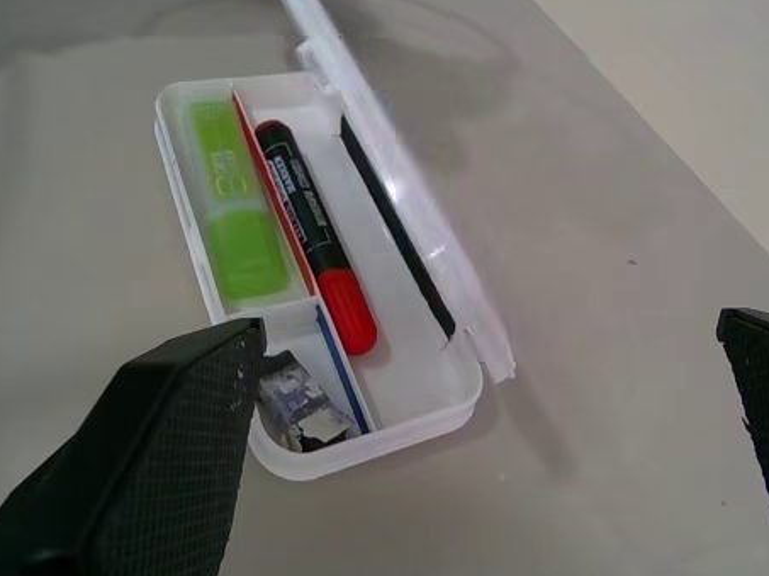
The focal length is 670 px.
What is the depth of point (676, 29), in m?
0.515
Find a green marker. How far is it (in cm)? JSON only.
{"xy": [240, 228], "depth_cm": 27.4}
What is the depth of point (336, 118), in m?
0.332
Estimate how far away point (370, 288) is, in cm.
28.3
